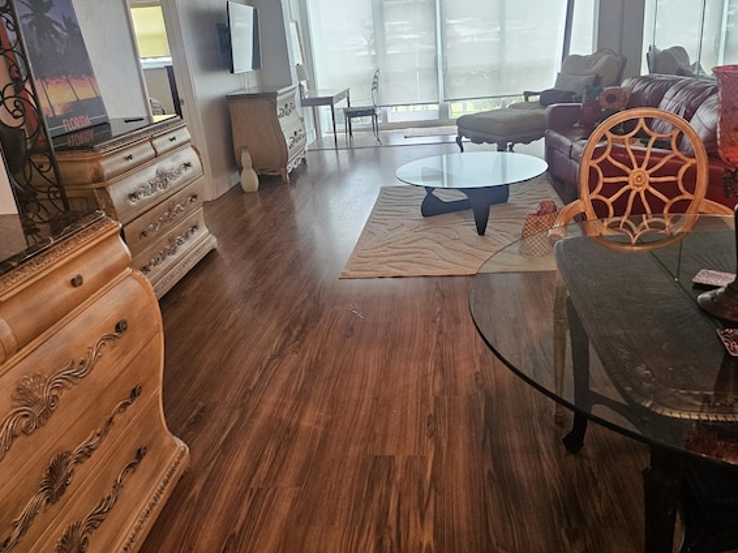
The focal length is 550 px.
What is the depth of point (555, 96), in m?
5.762
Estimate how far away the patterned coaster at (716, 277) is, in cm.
137.6
